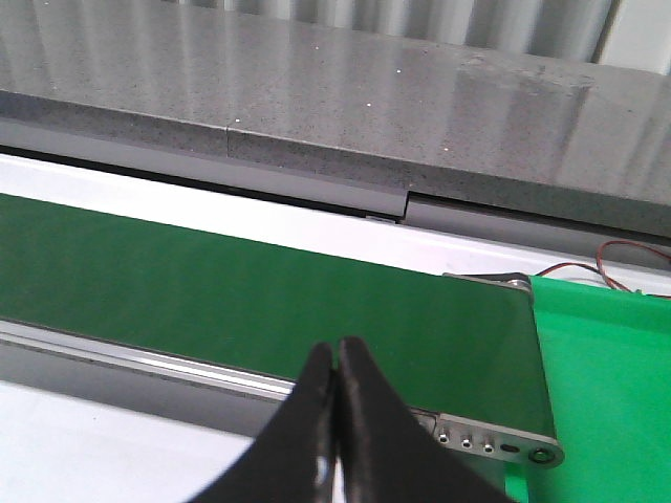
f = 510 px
Could you estimate how far point (654, 399) is from the camera in m?
Answer:
0.399 m from the camera.
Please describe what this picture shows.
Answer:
The picture shows a dark pointed gripper in front of an empty, dark green belt in a metal frame, with a bright green surface and thin wires to the right and a grey speckled slab behind.
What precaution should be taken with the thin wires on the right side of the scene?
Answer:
The wires should be kept clear of moving parts and should not be pulled or snagged.
Is the point located at (608, 378) more remote from the camera than point (317, 383)? Yes or no?
Answer:
yes
how far away is point (219, 482) from the camera in this shot
(Unit: m)
Answer:
The camera is 0.065 m from point (219, 482).
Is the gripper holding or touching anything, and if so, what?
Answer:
The gripper does not appear to be holding anything.
